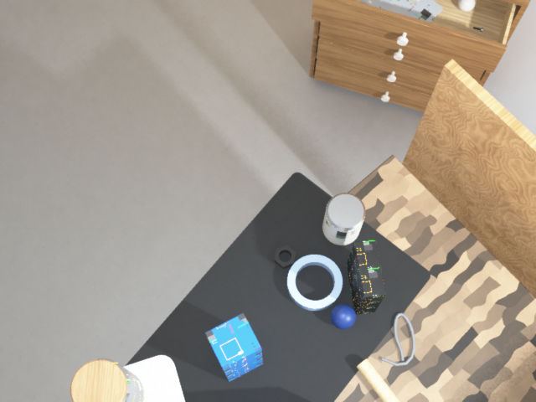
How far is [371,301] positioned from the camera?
4.530 feet

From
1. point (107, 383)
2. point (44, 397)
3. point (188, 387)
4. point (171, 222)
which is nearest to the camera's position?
point (107, 383)

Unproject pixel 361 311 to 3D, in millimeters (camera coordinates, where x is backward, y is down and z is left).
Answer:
(-1457, 207, -175)

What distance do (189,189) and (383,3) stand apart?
843 millimetres

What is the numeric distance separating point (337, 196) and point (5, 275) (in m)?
1.316

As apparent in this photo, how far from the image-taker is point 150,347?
146.9 cm

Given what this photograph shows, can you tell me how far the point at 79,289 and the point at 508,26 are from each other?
1.418 m

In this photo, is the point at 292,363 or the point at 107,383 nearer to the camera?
the point at 107,383

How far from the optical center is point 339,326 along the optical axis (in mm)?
1447

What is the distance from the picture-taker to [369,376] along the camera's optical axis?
1.426 metres

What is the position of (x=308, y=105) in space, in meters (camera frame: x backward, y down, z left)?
(-2.532, -0.313, -0.133)

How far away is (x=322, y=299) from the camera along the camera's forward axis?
4.832ft

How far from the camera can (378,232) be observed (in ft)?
5.054

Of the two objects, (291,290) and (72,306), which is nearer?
(291,290)

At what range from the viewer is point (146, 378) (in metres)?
1.230

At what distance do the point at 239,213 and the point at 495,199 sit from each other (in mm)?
1018

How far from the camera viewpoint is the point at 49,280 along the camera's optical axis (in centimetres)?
234.7
